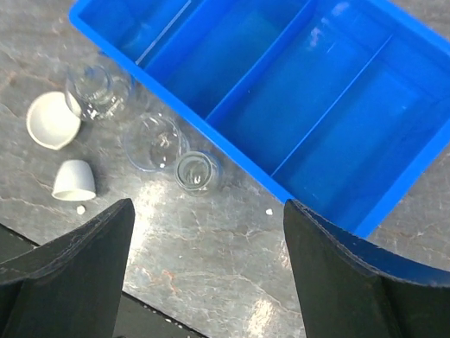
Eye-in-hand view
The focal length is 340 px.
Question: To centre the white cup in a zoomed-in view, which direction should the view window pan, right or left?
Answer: Left.

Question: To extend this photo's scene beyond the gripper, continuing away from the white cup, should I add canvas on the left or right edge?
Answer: Right.

